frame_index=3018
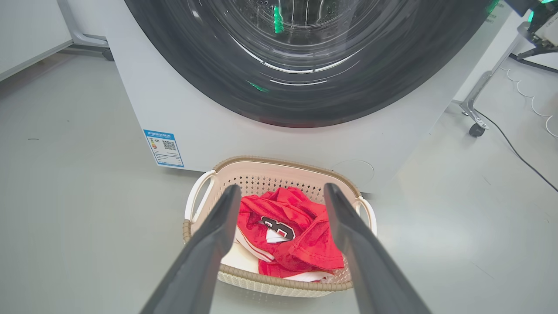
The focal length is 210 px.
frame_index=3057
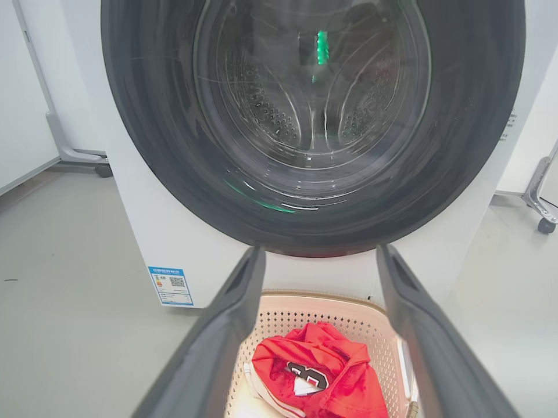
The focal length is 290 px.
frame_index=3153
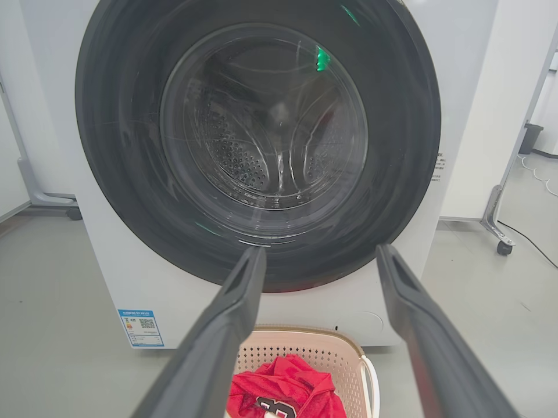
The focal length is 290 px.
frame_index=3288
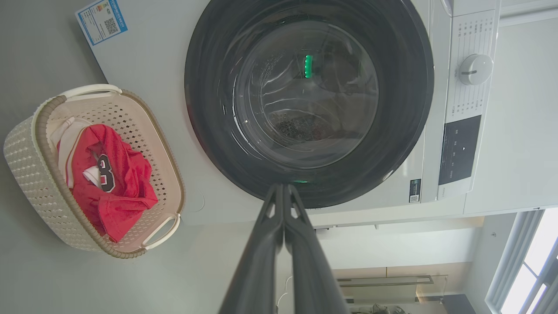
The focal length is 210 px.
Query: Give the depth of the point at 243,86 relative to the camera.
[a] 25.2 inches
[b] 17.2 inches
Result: b
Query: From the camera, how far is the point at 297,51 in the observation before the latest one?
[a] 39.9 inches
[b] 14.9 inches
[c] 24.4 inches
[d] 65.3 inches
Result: b
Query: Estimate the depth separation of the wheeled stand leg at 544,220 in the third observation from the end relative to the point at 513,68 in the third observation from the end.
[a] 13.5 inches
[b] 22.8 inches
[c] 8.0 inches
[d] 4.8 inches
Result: b
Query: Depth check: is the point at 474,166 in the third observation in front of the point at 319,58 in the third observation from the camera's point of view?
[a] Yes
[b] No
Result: b
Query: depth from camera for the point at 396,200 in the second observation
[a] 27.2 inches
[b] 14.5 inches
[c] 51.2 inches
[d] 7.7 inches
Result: b
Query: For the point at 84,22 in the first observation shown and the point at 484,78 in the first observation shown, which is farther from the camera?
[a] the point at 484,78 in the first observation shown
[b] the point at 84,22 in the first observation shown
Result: a
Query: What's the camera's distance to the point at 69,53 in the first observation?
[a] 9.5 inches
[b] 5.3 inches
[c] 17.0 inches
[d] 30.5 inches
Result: d
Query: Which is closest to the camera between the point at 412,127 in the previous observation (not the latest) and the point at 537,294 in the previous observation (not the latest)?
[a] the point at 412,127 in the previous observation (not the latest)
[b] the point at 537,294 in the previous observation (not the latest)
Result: a
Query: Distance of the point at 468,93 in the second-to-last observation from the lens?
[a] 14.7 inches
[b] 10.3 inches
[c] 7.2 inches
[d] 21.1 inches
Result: a
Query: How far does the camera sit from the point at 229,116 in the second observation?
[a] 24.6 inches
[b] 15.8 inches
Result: b
